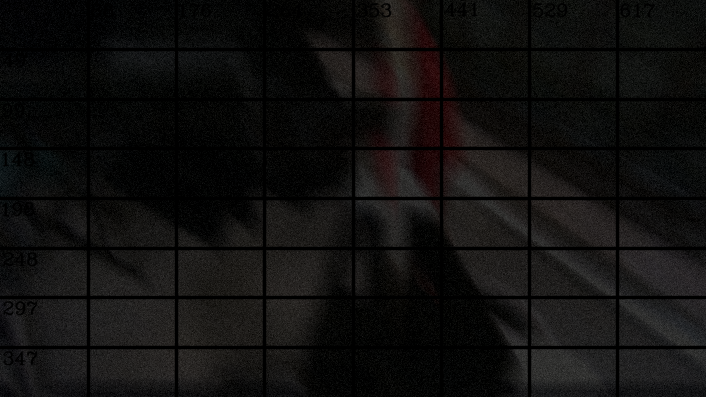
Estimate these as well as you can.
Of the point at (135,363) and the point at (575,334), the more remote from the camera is the point at (135,363).
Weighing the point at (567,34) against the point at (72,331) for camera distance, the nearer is the point at (567,34).
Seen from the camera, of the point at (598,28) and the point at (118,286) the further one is the point at (118,286).
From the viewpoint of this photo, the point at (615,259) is 28 inches away.
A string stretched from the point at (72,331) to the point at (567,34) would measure 73 inches.
